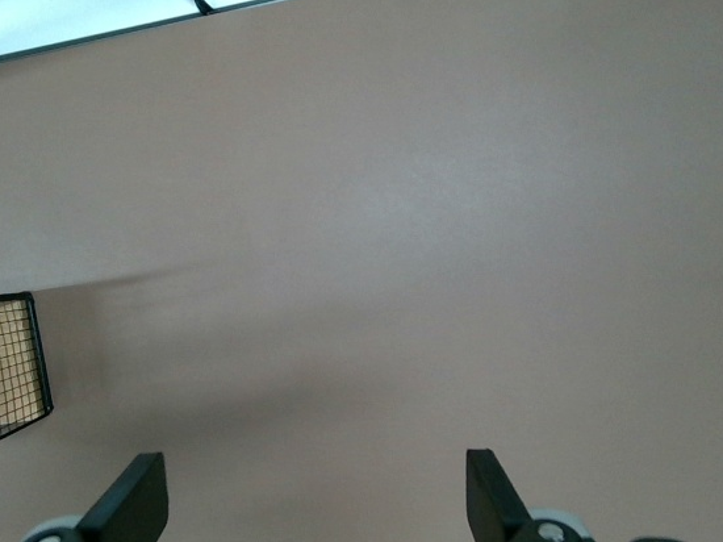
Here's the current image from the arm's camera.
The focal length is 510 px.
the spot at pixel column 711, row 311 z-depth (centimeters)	62.1
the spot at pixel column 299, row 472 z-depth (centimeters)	63.8
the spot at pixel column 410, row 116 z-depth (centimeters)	61.9
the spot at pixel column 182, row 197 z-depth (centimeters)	62.8
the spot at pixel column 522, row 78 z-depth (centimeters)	61.5
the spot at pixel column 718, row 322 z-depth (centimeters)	62.2
